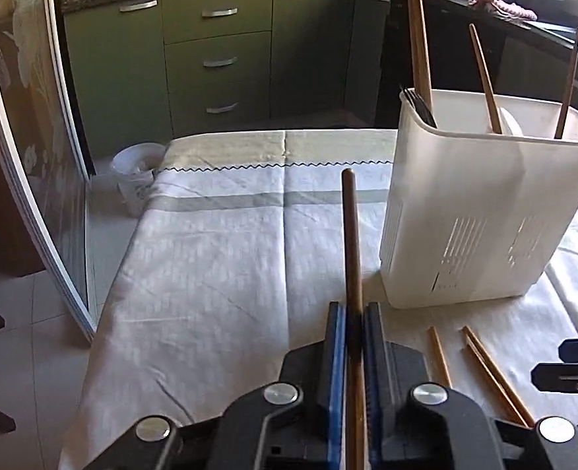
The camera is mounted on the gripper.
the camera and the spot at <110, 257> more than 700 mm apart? yep
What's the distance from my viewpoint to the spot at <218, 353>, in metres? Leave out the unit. 0.281
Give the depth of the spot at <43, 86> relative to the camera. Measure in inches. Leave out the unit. 40.5
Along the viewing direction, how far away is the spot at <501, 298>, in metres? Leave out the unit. 0.307
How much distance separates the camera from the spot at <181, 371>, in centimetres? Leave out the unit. 26.8
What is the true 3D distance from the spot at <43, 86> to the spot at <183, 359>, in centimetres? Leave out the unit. 115.5
